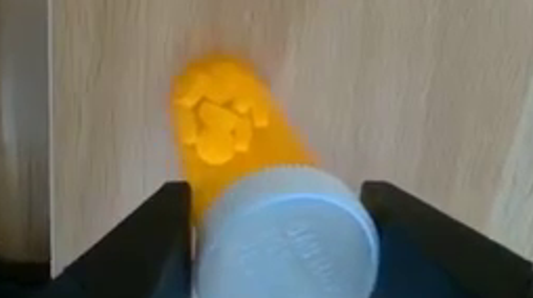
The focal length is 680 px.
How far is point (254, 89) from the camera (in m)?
0.13
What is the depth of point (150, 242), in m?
0.08
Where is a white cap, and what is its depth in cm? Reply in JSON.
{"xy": [288, 254], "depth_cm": 9.0}
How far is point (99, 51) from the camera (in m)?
0.14
